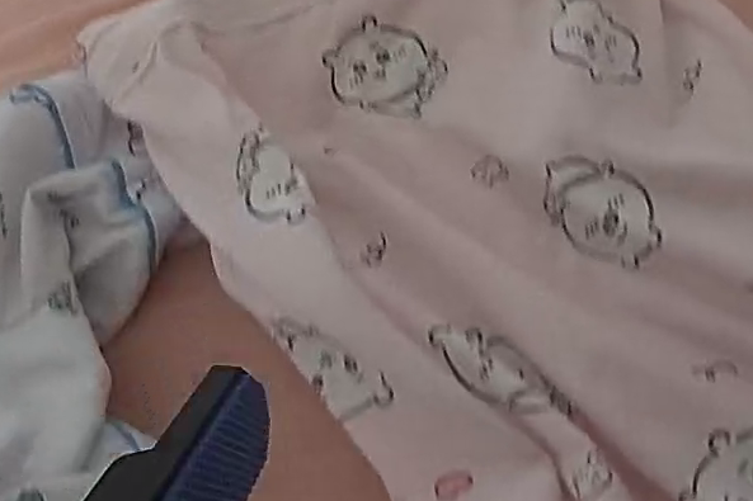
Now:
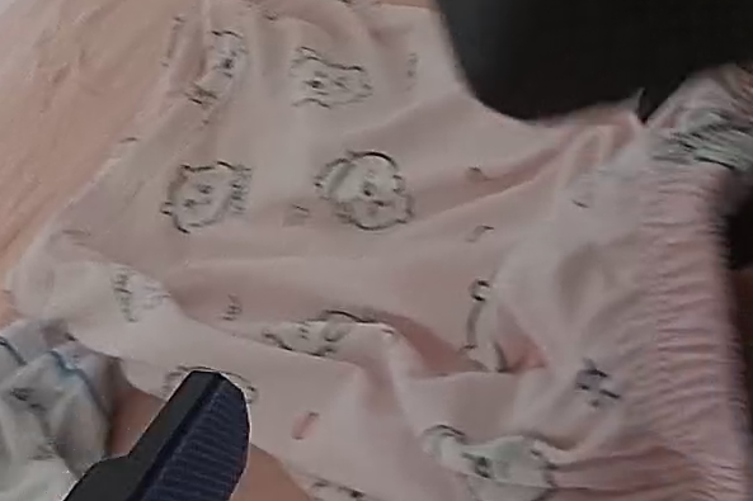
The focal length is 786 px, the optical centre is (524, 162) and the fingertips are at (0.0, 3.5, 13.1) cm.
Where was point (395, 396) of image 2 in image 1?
out of view
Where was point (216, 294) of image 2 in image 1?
[360, 218]
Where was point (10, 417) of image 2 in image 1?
[35, 226]
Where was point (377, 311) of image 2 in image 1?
[572, 392]
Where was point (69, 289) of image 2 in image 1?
[170, 101]
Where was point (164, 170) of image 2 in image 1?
[342, 7]
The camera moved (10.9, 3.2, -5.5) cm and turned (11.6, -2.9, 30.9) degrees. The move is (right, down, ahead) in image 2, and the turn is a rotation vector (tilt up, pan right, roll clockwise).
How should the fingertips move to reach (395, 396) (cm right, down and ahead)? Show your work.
Same point in image 1: out of view, so can't triangulate
Depth ≈ 20.8 cm
Right of the camera ≈ -3.6 cm
Down from the camera ≈ 6.5 cm
From the fingertips = (right, down, depth) - fingertips = (-3.6, 6.5, 20.8) - (0.0, 3.5, 13.1) = (-3.6, 3.0, 7.7) cm
Between the fingers? no
